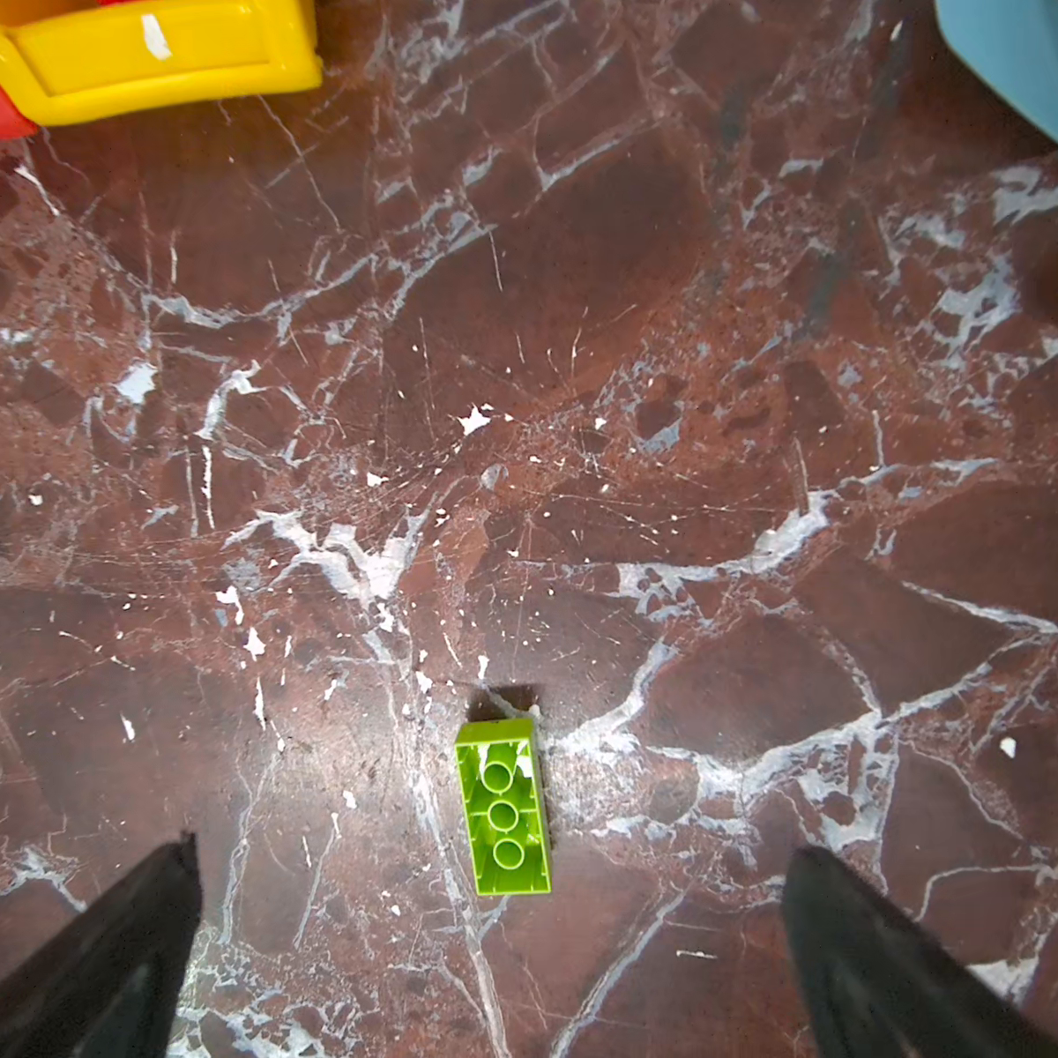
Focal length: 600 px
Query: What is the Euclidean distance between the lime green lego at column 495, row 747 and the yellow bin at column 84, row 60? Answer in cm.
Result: about 29.0 cm
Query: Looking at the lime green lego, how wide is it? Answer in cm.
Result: about 3.2 cm
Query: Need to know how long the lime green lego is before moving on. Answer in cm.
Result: about 6.9 cm
